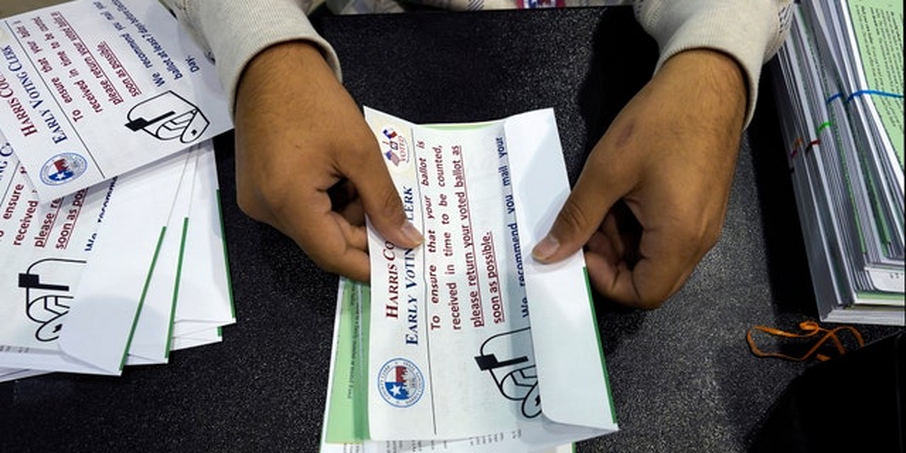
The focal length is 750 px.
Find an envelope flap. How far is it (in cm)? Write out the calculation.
Position in the image: (557, 282)
Opposite edges: (525, 115), (582, 423)
Span in pixels = √((582 - 525)² + (423 - 115)²) = 313 px
True span ≈ 21.7 cm
Distance = focal length × true span / span in pixels = 750 × 21.7 / 313 = 52.0 cm
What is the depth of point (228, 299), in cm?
55.4
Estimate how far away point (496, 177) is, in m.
0.585
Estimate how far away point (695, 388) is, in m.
0.527
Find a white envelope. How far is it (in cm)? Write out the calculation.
Position in the image: (128, 262)
Opposite edges: (85, 361), (173, 155)
Span in pixels = √((173 - 85)² + (361 - 155)²) = 224 px
True span ≈ 16.6 cm
Distance = focal length × true span / span in pixels = 750 × 16.6 / 224 = 55.6 cm
